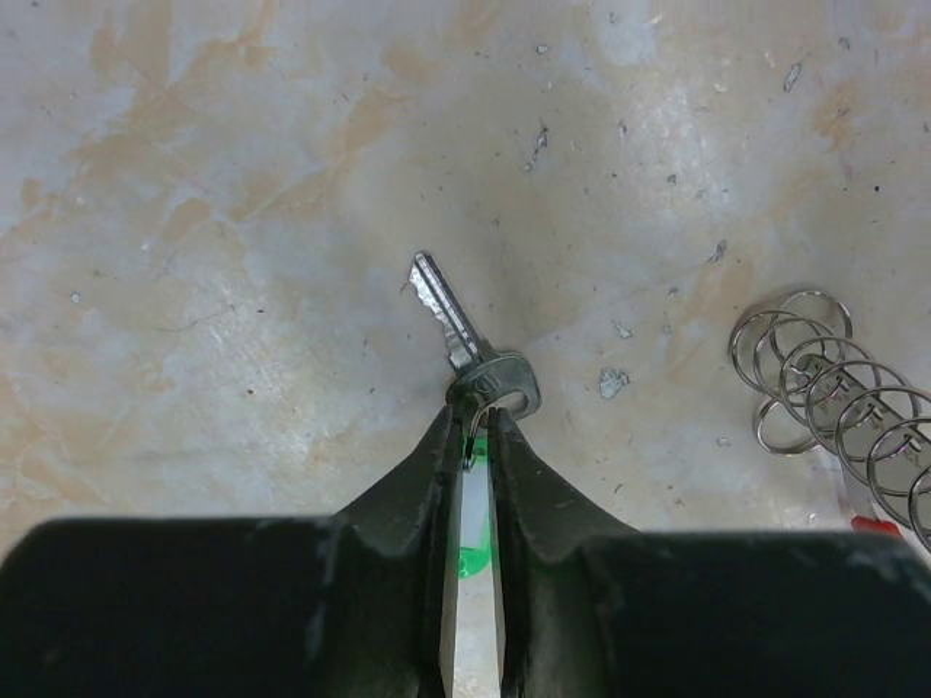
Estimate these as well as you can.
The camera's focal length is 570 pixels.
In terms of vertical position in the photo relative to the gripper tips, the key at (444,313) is further up.
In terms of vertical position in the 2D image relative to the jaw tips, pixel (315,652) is further down.
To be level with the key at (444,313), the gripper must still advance 2.0cm.
